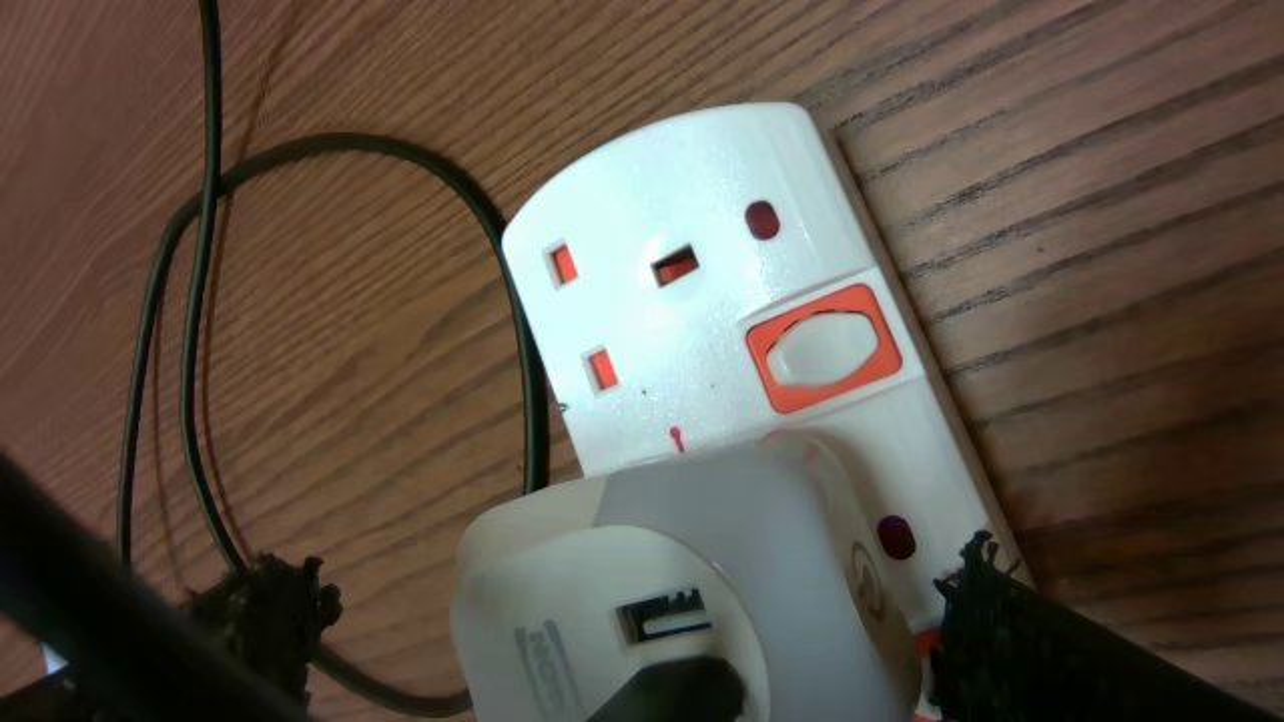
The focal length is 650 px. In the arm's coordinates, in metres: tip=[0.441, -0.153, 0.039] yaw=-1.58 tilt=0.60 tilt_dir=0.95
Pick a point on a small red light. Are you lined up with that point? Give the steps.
Small red light: pixel (759, 213)
Going straight down, the gripper lands at: (634, 597)
Gap right in the image ≈ 0.008 m
Gap up in the image ≈ 0.057 m
Image right, in the arm's axes = (cos(yaw), sin(yaw)) = (cos(-1.58), sin(-1.58)) = (-0.009, -1.000)
Image up, in the arm's axes = (-sin(yaw), cos(yaw)) = (1.000, -0.009)
Move = gap right × image right + gap up × image up = 0.008 × (-0.009, -1.000) + 0.057 × (1.000, -0.009) = (0.057, -0.009) m
New position = tip + move = (0.441, -0.153) + (0.057, -0.009) = (0.498, -0.162) m
Distance to move = √(0.057² + (-0.009)²) = 0.058 m
Lined up (within 0.02 m)? 0.058 ≥ 0.02, so no
